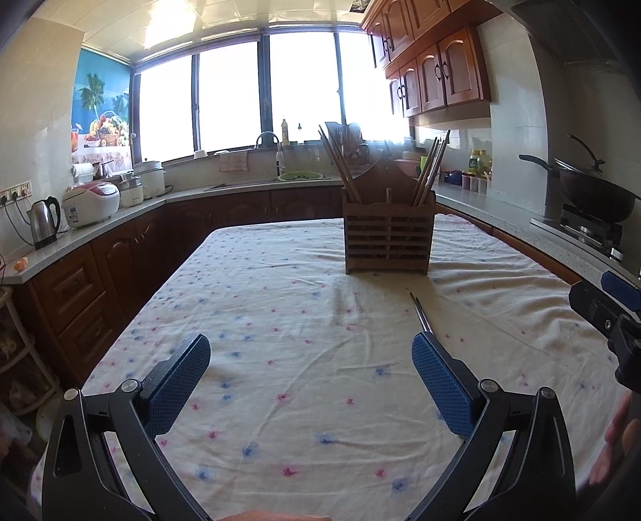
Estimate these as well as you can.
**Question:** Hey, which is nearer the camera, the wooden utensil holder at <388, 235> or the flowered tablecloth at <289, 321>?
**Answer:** the flowered tablecloth

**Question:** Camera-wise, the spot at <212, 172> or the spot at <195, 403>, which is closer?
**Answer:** the spot at <195, 403>

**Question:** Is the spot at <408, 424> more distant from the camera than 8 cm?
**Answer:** yep

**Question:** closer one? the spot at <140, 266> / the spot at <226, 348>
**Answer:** the spot at <226, 348>

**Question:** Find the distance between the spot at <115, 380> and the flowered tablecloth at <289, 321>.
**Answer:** around 22.1 cm

